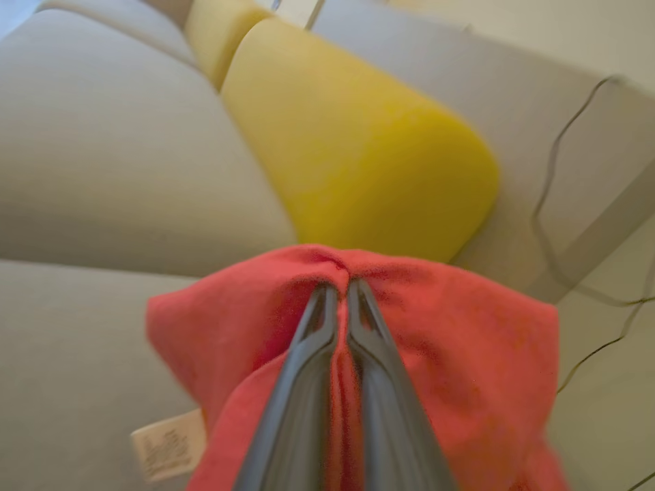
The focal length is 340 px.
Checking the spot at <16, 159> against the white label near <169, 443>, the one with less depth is the white label near <169, 443>.
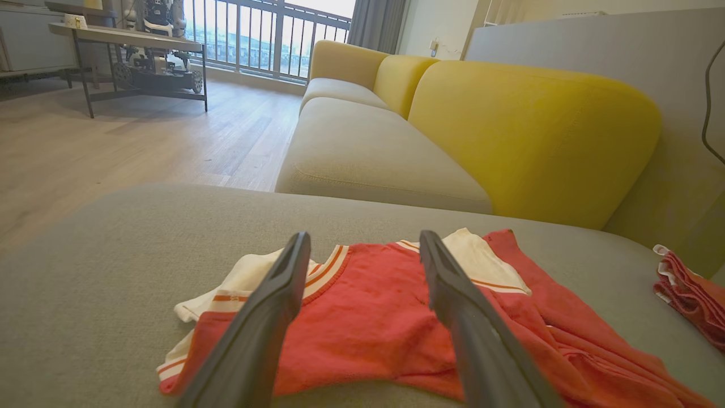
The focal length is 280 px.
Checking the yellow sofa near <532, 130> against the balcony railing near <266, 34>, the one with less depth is the yellow sofa.
